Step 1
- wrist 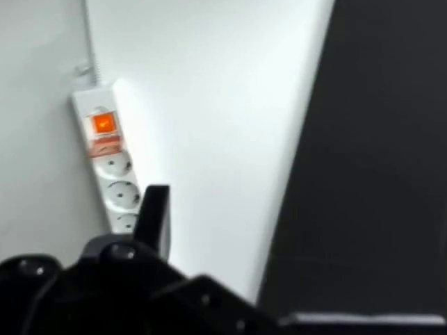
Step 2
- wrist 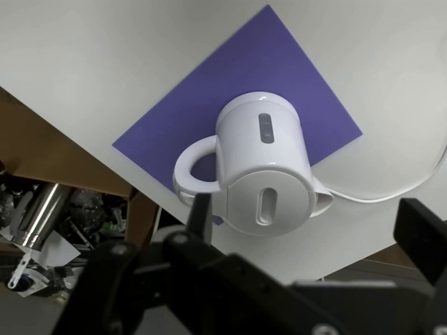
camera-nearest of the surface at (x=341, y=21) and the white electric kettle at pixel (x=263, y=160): white electric kettle at pixel (x=263, y=160)
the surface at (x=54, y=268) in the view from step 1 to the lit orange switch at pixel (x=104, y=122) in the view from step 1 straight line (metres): 0.483
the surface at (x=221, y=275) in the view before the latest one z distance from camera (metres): 0.688
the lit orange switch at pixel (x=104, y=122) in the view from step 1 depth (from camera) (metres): 0.577
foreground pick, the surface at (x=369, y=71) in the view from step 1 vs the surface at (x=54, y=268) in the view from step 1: surface at (x=54, y=268) in the view from step 1
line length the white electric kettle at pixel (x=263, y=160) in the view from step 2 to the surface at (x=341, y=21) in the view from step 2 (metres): 0.237
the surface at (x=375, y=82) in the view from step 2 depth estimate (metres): 0.510
